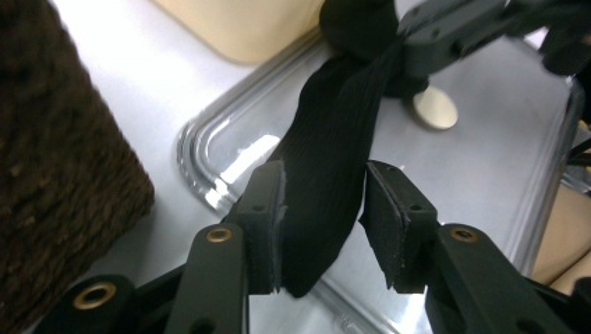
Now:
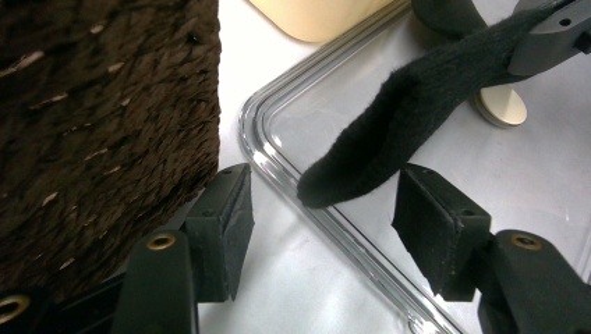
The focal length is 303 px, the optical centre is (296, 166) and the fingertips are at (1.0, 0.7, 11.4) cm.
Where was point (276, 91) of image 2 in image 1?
[213, 115]
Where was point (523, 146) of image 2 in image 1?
[457, 147]
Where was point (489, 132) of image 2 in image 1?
[424, 137]
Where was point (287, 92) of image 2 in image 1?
[224, 115]
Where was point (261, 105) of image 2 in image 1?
[199, 128]
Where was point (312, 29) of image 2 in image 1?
[247, 51]
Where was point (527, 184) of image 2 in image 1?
[460, 183]
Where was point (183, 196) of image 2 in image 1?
[119, 228]
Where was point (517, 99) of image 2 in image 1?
[447, 104]
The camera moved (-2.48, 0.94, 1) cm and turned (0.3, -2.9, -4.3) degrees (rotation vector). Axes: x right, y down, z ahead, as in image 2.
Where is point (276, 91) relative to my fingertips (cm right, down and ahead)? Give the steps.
Match in image 1: (213, 115)
Lens distortion: small
Without the rotation = (213, 115) rotated by (-0.3, 2.9, 4.3) degrees = (233, 112)
Shift in x = 233 − 276 = -43 px
Pixels from centre = 233 − 296 = -63 px
Depth = (focal length × move right − pixels from centre × move ahead) / shift = (303 × (-2.48) − (-63) × 1) / (-43) = (-751.44 − (-63)) / (-43) = -688.44 / (-43) = 16.0 cm
Right of the camera = (x − centre x) × depth / focal length = (276 − 296) × 16.0 / 303 = -1.1 cm
Down from the camera = (y − centre y) × depth / focal length = (91 − 166) × 16.0 / 303 = -4.0 cm
Offset = (right, down, depth) − fingertips = (-1.1, -4.0, 16.0) − (1.0, 0.7, 11.4) = (-2.1, -4.7, 4.6) cm
Between the fingers? no
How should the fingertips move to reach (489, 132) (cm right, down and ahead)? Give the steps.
Match in image 1: (424, 137)
Lens distortion: small
Without the rotation = (424, 137) rotated by (-0.3, 2.9, 4.3) degrees = (444, 148)
Shift in x = 444 − 489 = -45 px
Pixels from centre = 444 − 296 = 148 px
Depth = (focal length × move right − pixels from centre × move ahead) / shift = (303 × (-2.48) − 148 × 1) / (-45) = (-751.44 − 148) / (-45) = -899.44 / (-45) = 20.0 cm
Right of the camera ≈ 12.9 cm
Down from the camera ≈ -2.3 cm
Offset = (right, down, depth) − fingertips = (12.9, -2.3, 20.0) − (1.0, 0.7, 11.4) = (11.9, -3.0, 8.6) cm
Between the fingers? no
